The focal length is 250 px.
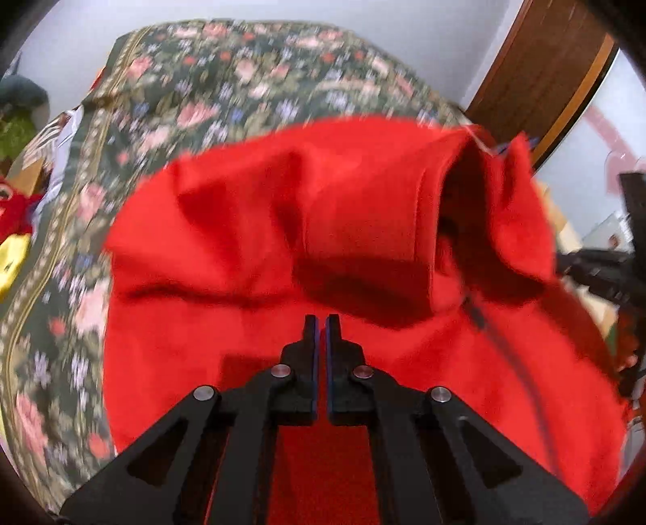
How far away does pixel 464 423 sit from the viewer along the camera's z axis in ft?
0.168

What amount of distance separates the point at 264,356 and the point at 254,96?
367 mm

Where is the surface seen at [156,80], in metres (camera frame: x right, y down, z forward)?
(-0.247, -0.264, 0.227)

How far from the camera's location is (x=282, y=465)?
107mm

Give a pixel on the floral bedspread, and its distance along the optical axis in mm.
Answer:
[226, 77], 301 mm

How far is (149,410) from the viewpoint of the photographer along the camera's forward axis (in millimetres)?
106

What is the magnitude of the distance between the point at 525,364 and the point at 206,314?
23.5 cm

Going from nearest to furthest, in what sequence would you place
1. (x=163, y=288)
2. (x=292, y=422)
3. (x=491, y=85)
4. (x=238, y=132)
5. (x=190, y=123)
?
(x=292, y=422), (x=163, y=288), (x=238, y=132), (x=190, y=123), (x=491, y=85)

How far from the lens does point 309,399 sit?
0.225ft

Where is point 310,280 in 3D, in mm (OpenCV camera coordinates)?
(-9, 13, 163)

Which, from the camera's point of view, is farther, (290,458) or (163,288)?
(163,288)

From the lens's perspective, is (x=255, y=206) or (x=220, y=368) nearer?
(x=220, y=368)

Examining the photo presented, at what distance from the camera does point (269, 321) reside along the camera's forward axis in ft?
0.506

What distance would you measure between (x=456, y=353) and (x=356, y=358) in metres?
0.094

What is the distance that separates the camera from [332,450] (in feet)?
0.368

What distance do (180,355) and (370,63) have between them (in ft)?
1.651

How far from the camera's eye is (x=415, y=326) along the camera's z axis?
5.85 inches

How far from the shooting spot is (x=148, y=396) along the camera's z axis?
0.368 feet
